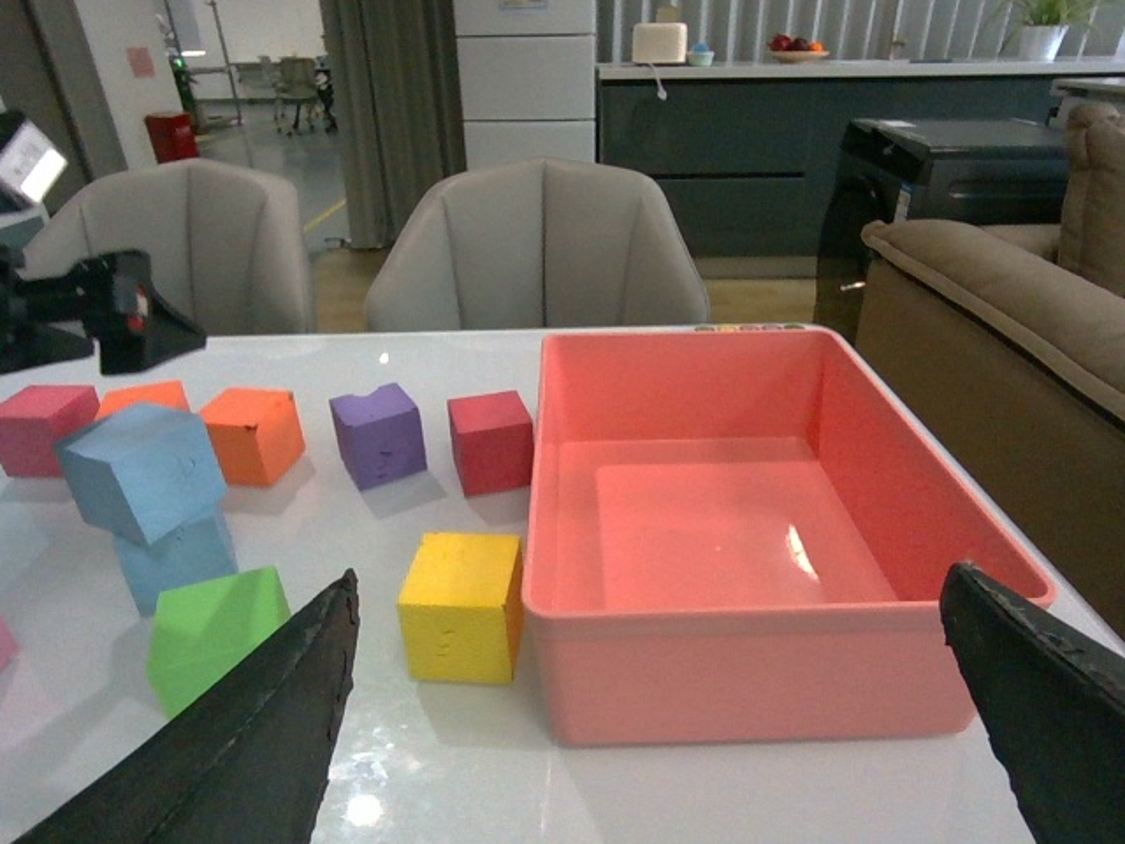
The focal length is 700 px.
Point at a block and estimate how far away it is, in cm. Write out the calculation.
Location: (459, 598)
Edges: (458, 680), (463, 534)
Size in pixels = sqrt((463 - 458)^2 + (680 - 534)^2) = 146 px
Physical size ≈ 8.4 cm
Depth = focal length * physical size / size in pixels = 700 * 8.4 / 146 = 40.3 cm
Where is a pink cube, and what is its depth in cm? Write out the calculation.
Location: (489, 426)
Edges: (486, 394), (499, 489)
Size in pixels = sqrt((499 - 486)^2 + (489 - 394)^2) = 96 px
Physical size ≈ 8.1 cm
Depth = focal length * physical size / size in pixels = 700 * 8.1 / 96 = 59.1 cm
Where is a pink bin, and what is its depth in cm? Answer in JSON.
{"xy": [747, 531], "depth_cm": 52.7}
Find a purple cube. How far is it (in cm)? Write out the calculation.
Location: (380, 440)
Edges: (370, 394), (391, 481)
Size in pixels = sqrt((391 - 370)^2 + (481 - 394)^2) = 89 px
Physical size ≈ 7.5 cm
Depth = focal length * physical size / size in pixels = 700 * 7.5 / 89 = 59.0 cm
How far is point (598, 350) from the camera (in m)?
0.600
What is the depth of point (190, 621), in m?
0.365
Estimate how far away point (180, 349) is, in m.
0.398
